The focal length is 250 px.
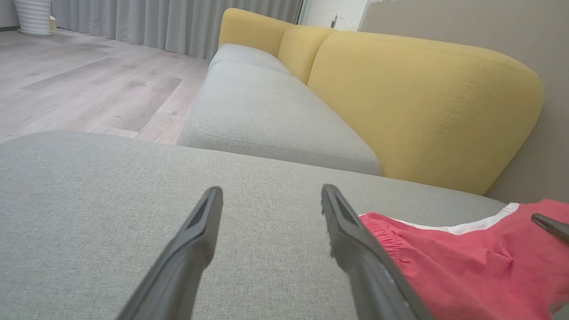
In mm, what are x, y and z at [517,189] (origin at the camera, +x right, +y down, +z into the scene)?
(654, 83, 709)

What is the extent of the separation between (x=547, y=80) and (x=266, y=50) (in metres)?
2.379

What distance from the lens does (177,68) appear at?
256.5cm

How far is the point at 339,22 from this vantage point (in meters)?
2.113

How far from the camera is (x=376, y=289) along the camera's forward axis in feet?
0.209

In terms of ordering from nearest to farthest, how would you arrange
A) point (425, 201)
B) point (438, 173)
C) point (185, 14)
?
1. point (425, 201)
2. point (438, 173)
3. point (185, 14)

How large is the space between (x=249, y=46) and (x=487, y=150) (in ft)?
8.041

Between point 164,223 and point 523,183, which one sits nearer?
point 164,223

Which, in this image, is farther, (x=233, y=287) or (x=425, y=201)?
(x=425, y=201)

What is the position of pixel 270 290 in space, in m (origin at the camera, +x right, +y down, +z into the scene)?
(-0.012, 0.116, 0.216)

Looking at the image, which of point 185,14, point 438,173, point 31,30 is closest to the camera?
point 438,173

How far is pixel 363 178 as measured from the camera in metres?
0.488

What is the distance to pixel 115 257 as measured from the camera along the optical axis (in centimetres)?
20.2

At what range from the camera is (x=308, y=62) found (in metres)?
1.669

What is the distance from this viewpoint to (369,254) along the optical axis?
7.2 cm

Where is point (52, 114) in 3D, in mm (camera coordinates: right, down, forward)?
(-1095, -217, 1100)

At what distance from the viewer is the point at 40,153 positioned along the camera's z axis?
0.308 m

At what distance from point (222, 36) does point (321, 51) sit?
5.266 ft

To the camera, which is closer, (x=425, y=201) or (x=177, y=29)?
(x=425, y=201)

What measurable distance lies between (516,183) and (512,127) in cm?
18.3

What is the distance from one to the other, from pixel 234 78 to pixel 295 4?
2961 mm

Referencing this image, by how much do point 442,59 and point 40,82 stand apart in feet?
6.526

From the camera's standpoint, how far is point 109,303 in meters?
0.169
